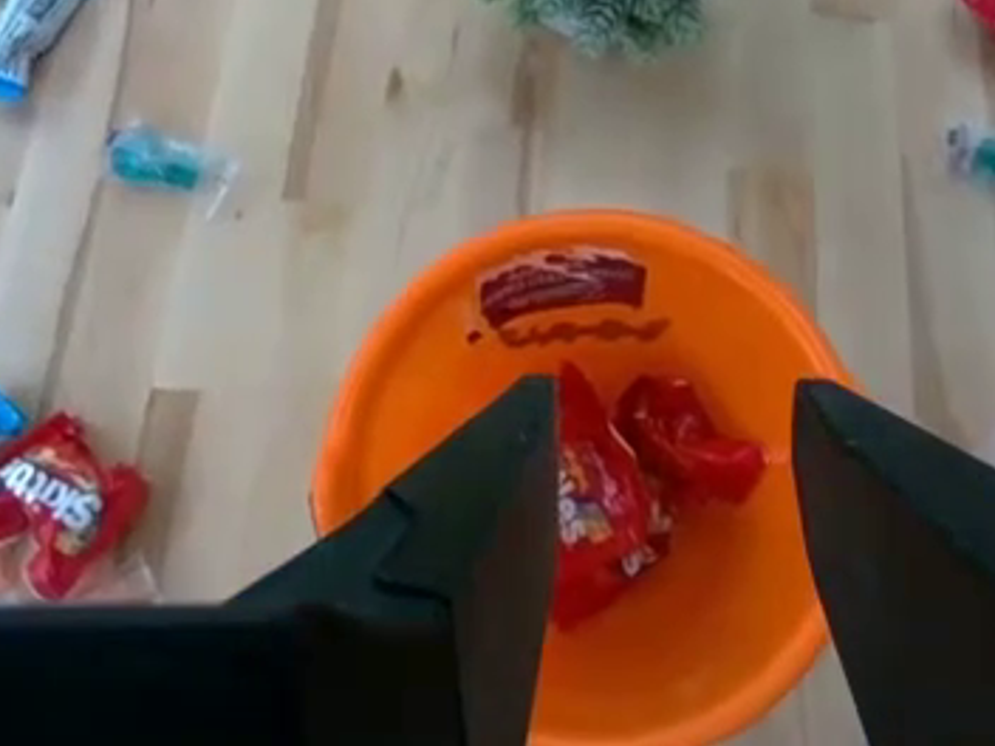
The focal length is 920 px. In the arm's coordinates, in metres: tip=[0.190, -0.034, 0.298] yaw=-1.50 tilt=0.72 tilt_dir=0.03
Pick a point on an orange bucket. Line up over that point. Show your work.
Orange bucket: at (674, 671)
Where the gripper would land: (600, 552)
Gap right in the picture ≈ 0.021 m
Gap up in the picture ≈ -0.041 m
Picture right, in the arm's axes = (cos(yaw), sin(yaw)) = (cos(-1.50), sin(-1.50)) = (0.071, -0.997)
Picture up, in the arm's axes = (-sin(yaw), cos(yaw)) = (0.997, 0.071)
Move = gap right × picture right + gap up × picture up = 0.021 × (0.071, -0.997) + (-0.041) × (0.997, 0.071) = (-0.039, -0.024) m
Goal = tip + move = (0.190, -0.034) + (-0.039, -0.024) = (0.151, -0.058) m
Distance to move = √((-0.039)² + (-0.024)²) = 0.046 m
Lined up before the move (within 0.02 m)? 0.046 ≥ 0.02, so no
